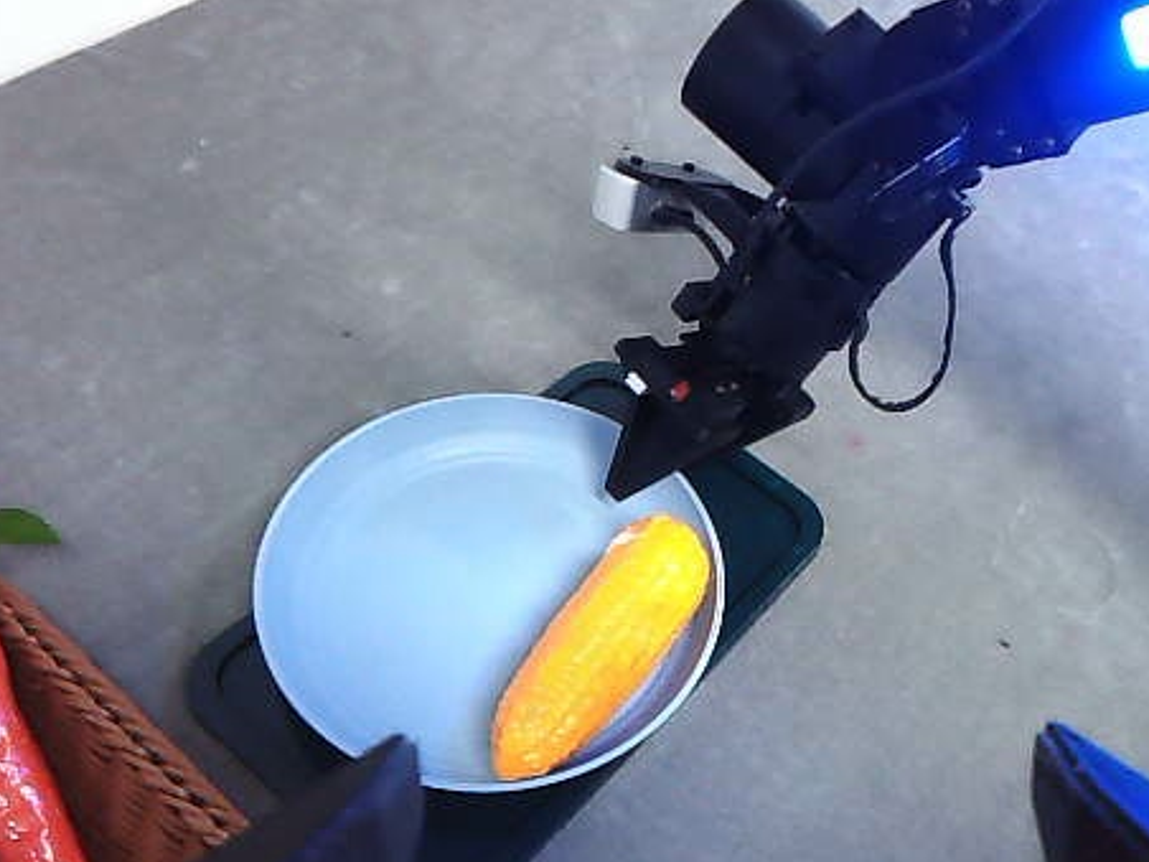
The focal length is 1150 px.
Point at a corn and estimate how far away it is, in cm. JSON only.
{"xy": [608, 642], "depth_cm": 48.6}
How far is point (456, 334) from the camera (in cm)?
63.1
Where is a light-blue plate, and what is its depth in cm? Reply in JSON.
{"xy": [407, 558], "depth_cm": 53.9}
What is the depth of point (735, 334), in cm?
48.0
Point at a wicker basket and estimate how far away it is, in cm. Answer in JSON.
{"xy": [128, 817], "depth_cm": 42.0}
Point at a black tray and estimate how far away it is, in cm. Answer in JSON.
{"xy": [779, 522], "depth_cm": 58.3}
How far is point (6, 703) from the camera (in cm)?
41.5
